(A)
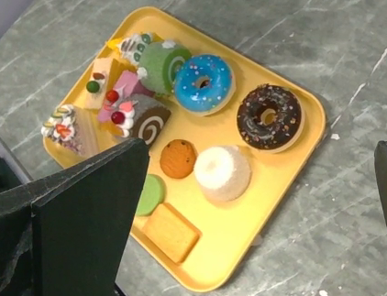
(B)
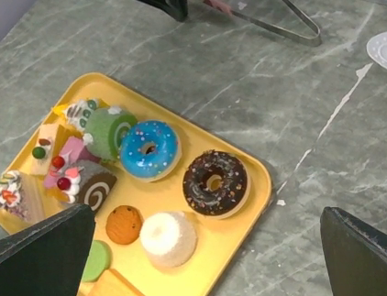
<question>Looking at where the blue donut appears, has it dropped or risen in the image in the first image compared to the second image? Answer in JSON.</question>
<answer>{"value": "risen"}</answer>
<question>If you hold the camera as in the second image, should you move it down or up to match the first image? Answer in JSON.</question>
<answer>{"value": "down"}</answer>
